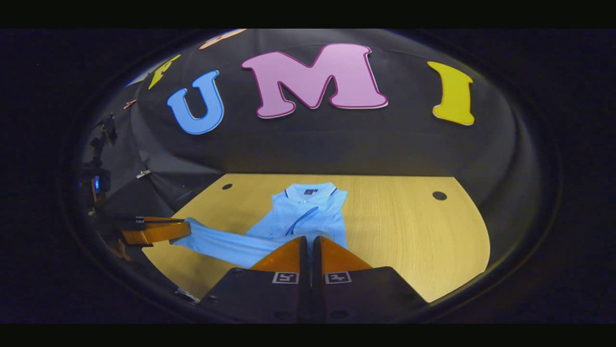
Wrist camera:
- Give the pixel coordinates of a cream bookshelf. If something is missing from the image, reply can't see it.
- can't see it
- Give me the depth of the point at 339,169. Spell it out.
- Fifty-eight centimetres
